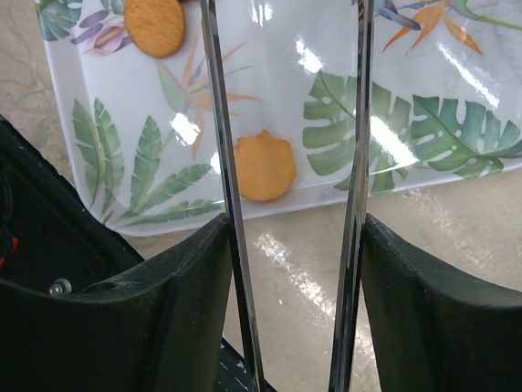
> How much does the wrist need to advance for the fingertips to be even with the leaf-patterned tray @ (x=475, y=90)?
approx. 97 millimeters
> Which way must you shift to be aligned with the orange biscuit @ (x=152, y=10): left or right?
left
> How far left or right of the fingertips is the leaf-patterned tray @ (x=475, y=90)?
108 millimeters to the right
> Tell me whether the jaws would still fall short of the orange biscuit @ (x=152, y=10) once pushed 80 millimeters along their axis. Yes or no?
yes
